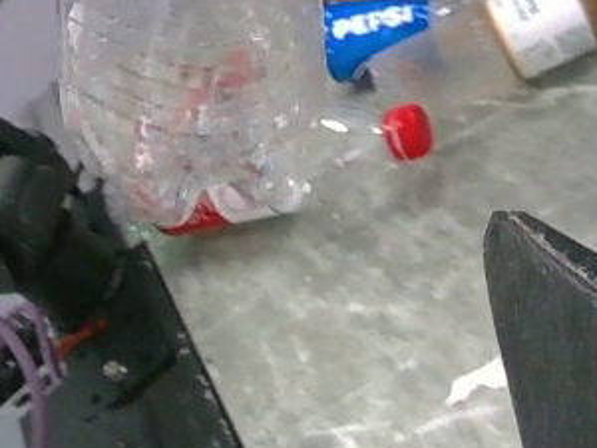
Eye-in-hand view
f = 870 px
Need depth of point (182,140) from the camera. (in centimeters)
17.9
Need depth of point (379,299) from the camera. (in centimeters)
49.2
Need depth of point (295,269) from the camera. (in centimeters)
53.7
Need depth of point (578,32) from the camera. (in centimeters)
48.7
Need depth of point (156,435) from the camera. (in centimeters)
51.6
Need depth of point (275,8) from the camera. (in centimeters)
16.8
